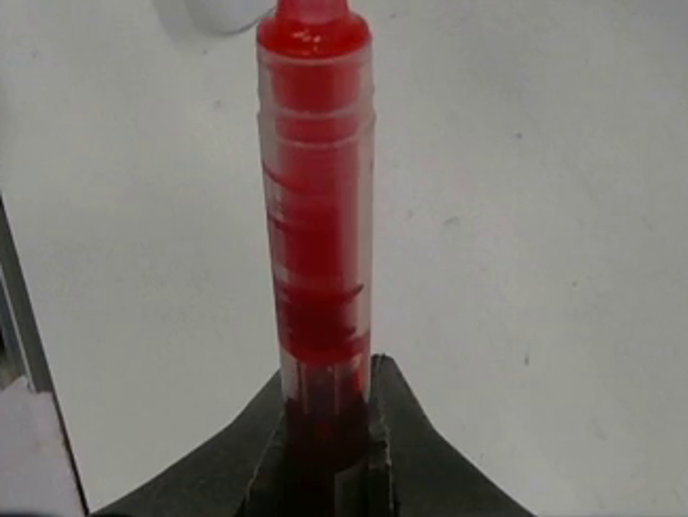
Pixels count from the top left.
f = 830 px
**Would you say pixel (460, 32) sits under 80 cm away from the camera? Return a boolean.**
true

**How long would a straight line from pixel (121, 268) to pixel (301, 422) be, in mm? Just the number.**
330

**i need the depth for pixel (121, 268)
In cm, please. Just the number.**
40.8

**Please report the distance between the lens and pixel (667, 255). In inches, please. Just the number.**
11.9

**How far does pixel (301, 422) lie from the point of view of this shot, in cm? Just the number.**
9.5

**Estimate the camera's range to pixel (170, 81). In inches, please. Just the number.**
17.1

